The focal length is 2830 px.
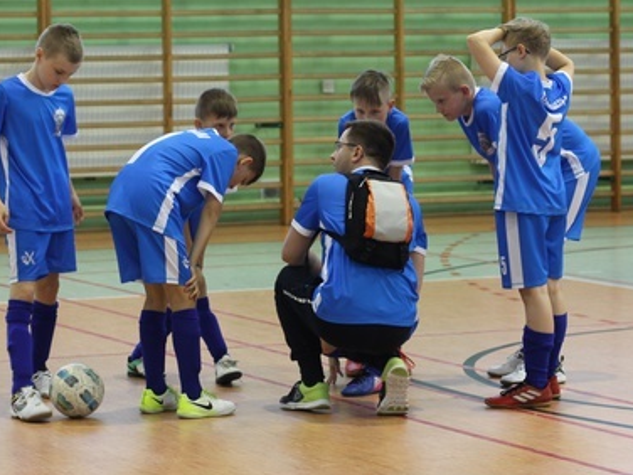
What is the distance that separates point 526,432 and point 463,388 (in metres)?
1.40

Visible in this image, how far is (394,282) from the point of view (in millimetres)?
9727

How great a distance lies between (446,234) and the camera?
839 inches

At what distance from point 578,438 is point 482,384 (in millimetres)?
1720

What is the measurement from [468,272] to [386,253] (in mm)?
7430

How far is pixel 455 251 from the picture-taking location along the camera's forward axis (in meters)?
19.2

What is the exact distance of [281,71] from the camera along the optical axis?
22.9 m

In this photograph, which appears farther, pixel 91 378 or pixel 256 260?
pixel 256 260

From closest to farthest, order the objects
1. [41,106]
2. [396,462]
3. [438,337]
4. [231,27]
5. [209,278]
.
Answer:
[396,462]
[41,106]
[438,337]
[209,278]
[231,27]

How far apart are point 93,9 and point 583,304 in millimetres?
8551

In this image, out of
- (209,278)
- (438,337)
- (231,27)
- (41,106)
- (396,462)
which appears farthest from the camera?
(231,27)

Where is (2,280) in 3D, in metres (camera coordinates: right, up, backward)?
(-1.86, -0.25, -16.77)

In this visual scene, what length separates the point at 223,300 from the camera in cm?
1492

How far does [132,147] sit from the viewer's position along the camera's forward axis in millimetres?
22387

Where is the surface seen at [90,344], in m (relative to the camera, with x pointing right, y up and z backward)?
(-1.00, -0.47, -12.44)

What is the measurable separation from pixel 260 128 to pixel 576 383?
12.3 m

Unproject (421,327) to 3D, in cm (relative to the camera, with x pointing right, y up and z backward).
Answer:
(49, -42, -1317)

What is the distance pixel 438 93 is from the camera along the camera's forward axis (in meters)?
10.1

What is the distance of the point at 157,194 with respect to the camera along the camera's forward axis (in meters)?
9.54

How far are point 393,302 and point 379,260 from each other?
15 centimetres

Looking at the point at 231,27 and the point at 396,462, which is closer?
the point at 396,462

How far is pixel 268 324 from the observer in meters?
13.5

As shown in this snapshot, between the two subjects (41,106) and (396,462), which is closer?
(396,462)
